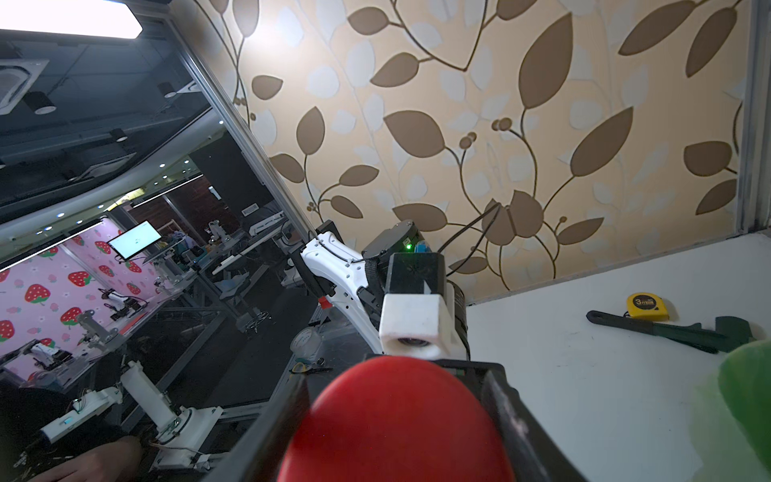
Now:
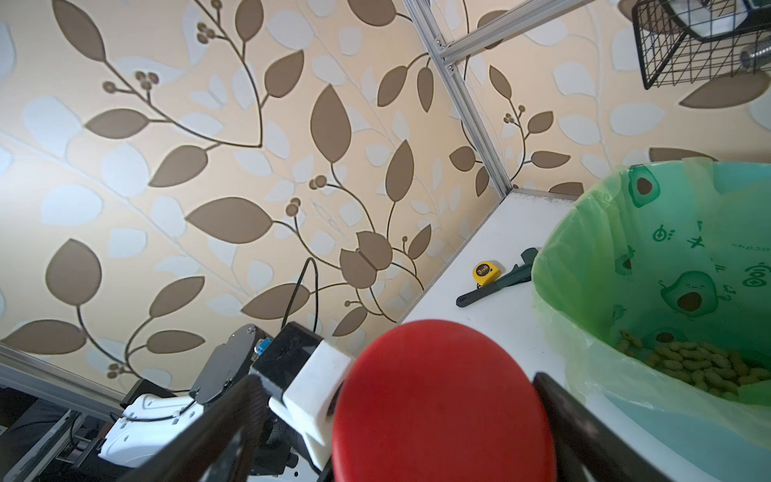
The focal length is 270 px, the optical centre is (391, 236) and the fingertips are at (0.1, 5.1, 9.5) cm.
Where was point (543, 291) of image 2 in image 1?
[728, 384]
